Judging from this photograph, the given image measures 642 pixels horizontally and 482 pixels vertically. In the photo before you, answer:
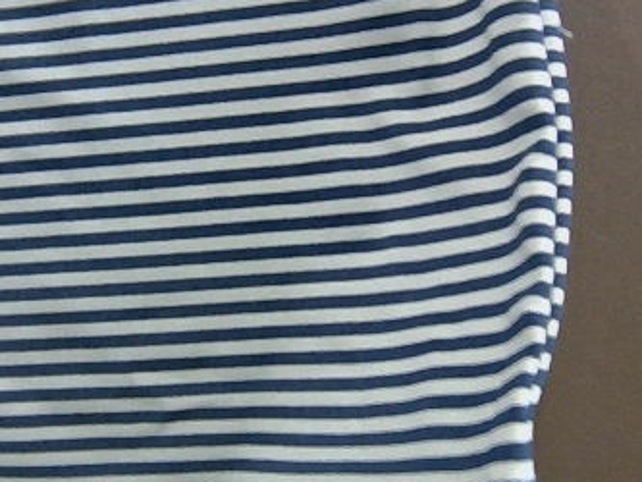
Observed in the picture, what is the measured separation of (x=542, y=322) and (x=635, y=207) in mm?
35

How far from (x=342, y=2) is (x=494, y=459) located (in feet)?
0.362

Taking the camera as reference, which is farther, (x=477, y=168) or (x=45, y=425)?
(x=45, y=425)

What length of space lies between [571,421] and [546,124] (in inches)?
2.67

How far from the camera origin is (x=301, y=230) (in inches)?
8.35

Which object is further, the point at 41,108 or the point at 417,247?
the point at 41,108

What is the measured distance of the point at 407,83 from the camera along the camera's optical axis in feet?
0.685

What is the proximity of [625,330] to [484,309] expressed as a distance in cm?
3.3

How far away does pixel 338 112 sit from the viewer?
0.211 metres

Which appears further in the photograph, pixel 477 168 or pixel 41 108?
pixel 41 108

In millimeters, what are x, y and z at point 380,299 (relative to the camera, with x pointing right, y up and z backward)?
(14, -13, -204)

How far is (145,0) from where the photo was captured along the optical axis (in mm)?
220

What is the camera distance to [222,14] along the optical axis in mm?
216

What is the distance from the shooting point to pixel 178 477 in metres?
0.211

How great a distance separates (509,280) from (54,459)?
0.117 m

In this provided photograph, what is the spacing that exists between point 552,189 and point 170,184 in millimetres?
91

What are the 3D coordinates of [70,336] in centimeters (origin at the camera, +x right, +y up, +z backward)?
(-6.1, -2.3, -22.3)

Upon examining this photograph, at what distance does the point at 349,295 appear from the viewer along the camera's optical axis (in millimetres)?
206

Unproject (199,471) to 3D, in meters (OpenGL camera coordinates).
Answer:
(-0.028, -0.054, -0.210)

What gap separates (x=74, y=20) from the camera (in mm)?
224

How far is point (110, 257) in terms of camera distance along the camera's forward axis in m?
0.221
